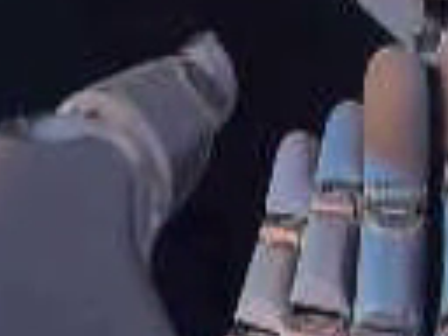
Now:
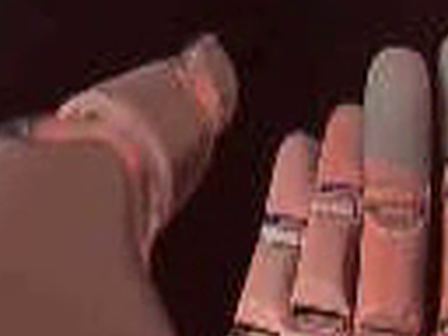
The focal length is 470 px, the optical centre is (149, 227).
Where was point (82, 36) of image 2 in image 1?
[86, 16]
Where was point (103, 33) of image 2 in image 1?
[107, 13]
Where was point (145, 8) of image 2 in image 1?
out of view
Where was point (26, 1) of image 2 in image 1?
out of view
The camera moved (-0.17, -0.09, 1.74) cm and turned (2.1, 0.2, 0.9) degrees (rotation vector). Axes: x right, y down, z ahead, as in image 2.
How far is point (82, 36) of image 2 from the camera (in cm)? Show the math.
Same point in image 1: (86, 16)
Lens distortion: too large to triangulate
Depth ≈ 96.6 cm
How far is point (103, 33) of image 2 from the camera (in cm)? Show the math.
Same point in image 1: (107, 13)
Lens distortion: too large to triangulate
Depth ≈ 94.0 cm
